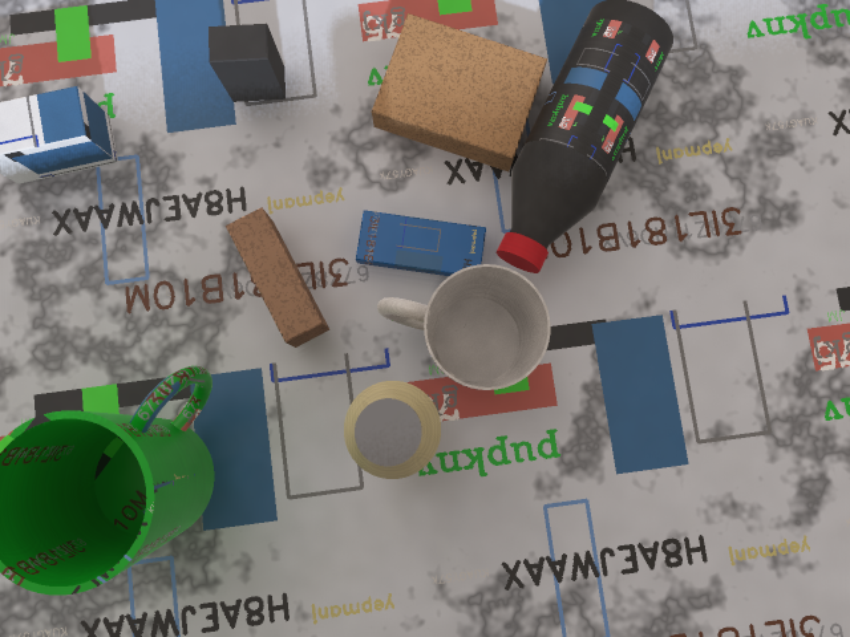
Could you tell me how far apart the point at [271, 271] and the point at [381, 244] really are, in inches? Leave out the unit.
2.9
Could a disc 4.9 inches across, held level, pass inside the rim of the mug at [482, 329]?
No
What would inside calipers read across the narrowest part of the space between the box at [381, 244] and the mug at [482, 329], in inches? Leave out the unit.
0.4
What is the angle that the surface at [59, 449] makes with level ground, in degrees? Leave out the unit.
88
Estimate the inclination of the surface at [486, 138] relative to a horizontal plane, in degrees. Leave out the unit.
0
